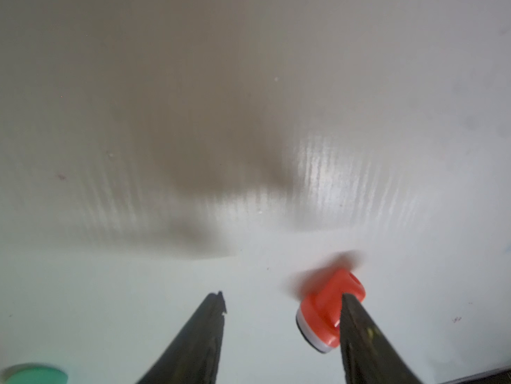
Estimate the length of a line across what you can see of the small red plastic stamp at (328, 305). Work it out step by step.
Physical size ≈ 4.3 cm
Edges: (309, 343), (348, 270)
Apparent size = √((348 - 309)² + (343 - 270)²) = 83 px
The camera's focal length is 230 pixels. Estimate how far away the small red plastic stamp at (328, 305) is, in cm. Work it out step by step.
Depth = focal length · physical size / apparent size = 230 · 4.3 / 83 = 11.9 cm
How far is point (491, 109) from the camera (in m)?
0.10
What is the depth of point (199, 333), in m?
0.07
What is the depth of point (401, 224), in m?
0.12
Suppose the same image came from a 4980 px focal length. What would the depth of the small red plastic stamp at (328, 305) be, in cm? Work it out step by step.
Depth = focal length · physical size / apparent size = 4980 · 4.3 / 83 = 258.0 cm
